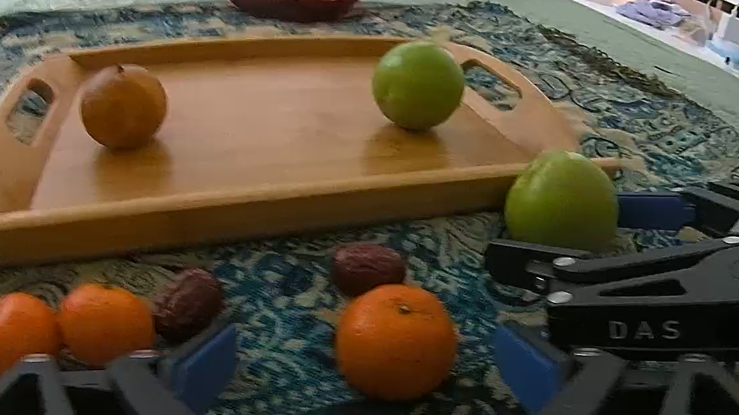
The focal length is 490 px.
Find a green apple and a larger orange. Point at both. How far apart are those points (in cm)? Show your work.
Green apple: pixel (418, 84), depth ≈ 29.1 cm
Larger orange: pixel (396, 343), depth ≈ 14.9 cm
Offset across the image ≈ 11.8 cm
Depth offset = 29.1 - 14.9 = 14.2 cm
Straight-line distance = sqrt(offset across the image^2 + depth offset^2) = sqrt(11.8^2 + 14.2^2) = 18.5 cm
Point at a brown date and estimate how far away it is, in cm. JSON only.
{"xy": [188, 303], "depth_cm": 16.5}
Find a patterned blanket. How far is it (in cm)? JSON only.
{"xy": [274, 386], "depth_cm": 15.5}
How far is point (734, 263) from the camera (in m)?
0.121
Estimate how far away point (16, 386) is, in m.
0.074
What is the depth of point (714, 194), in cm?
19.0
